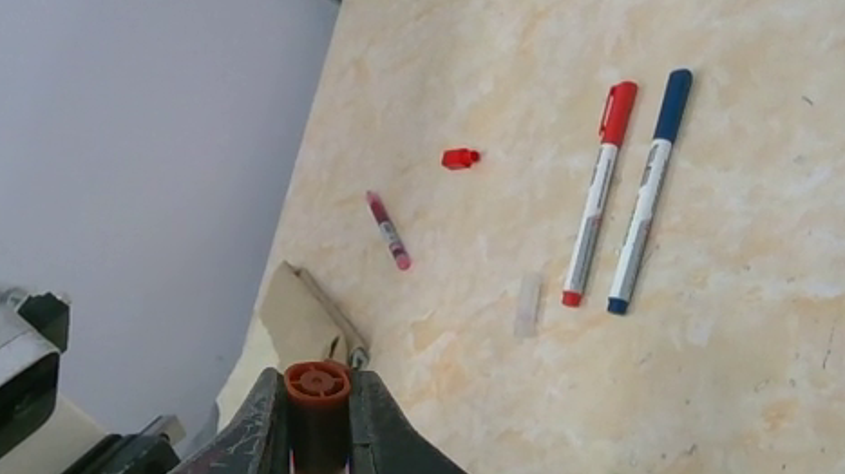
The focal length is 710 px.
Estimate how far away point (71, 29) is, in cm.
77.2
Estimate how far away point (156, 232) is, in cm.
81.1
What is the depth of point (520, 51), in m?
0.54
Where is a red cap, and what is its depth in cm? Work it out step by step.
Pixel: (621, 98)
Endpoints: (608, 143), (625, 82)
Apparent span = √((625 - 608)² + (143 - 82)²) = 63 px
Physical span ≈ 3.9 cm
Depth = focal length × physical span / apparent span = 710 × 3.9 / 63 = 44.0 cm
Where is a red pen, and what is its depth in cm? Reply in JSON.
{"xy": [388, 228], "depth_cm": 60.6}
